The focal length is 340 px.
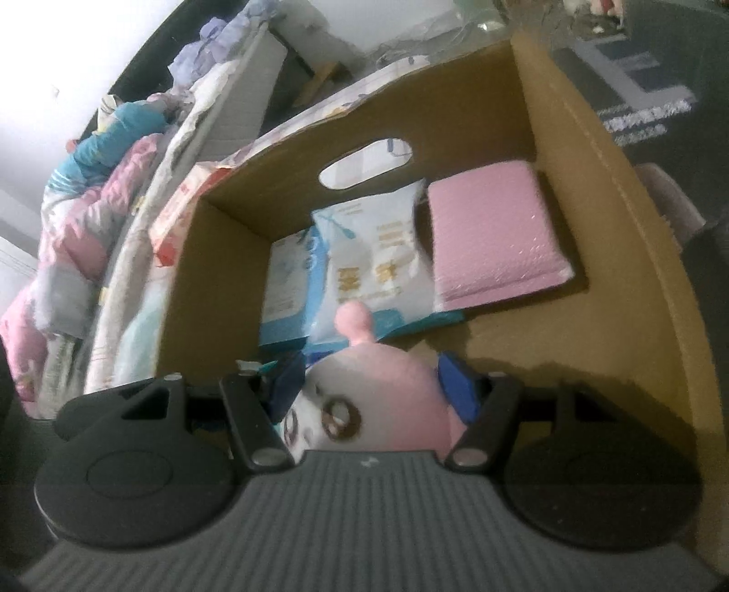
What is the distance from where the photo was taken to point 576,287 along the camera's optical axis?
0.185 meters

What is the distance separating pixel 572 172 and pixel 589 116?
49 millimetres

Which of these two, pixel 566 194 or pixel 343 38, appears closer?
pixel 566 194

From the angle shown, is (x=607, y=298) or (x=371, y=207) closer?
(x=607, y=298)

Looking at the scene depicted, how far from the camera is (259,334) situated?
28.5 cm

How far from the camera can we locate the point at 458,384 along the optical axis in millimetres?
101

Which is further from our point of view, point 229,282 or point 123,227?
point 123,227

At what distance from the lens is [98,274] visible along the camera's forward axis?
2.287 ft

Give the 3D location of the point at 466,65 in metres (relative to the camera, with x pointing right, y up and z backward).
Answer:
(0.058, 0.131, -0.172)

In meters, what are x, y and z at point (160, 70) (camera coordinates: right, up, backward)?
(-1.204, 1.197, -1.393)

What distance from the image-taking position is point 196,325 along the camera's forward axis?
23.3cm

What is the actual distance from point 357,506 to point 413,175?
24.3 centimetres

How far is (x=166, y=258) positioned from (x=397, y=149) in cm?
41.1

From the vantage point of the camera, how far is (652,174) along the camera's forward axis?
0.739ft

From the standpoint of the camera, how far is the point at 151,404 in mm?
68

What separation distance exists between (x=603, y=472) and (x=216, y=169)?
568mm

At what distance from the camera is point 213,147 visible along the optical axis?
817 millimetres

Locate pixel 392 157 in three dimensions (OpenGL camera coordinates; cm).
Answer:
(1.9, 10.8, -28.6)

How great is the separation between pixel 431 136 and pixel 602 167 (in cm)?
14.1

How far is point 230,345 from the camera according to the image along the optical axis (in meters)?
0.255

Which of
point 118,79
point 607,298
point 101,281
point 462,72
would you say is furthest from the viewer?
point 118,79

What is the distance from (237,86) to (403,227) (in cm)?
108.2

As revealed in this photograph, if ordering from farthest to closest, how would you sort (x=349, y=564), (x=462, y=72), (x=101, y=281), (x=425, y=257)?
(x=101, y=281), (x=425, y=257), (x=462, y=72), (x=349, y=564)
